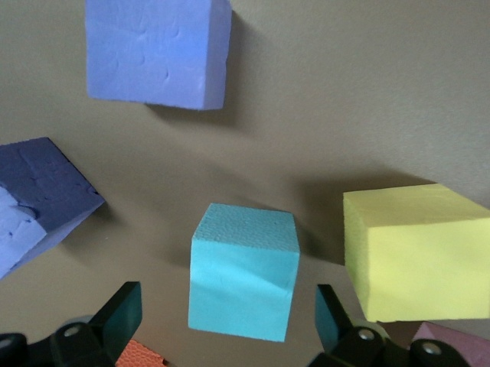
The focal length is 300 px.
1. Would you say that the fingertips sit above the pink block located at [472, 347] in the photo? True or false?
True
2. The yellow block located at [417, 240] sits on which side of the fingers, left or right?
Right
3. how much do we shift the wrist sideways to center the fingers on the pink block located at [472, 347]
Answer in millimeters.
Right: 189 millimeters
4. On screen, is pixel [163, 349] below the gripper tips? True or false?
True
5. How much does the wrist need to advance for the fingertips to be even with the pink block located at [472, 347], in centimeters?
6.6 centimeters
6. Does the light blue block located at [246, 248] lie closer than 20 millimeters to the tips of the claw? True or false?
False
